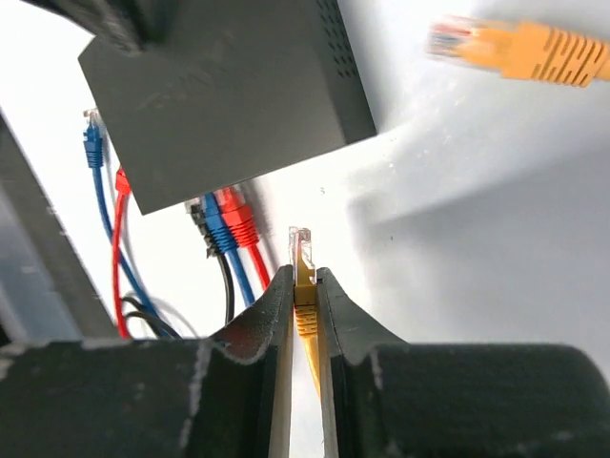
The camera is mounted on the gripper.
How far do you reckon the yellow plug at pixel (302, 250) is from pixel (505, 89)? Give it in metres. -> 0.089 metres.
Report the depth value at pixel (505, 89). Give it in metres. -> 0.123 metres.
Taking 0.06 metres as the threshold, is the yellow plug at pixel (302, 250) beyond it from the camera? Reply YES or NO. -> YES.
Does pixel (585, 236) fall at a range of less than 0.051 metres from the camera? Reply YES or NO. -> NO.
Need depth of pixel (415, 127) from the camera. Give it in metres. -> 0.145 metres.
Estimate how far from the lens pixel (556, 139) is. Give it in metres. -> 0.120 metres.
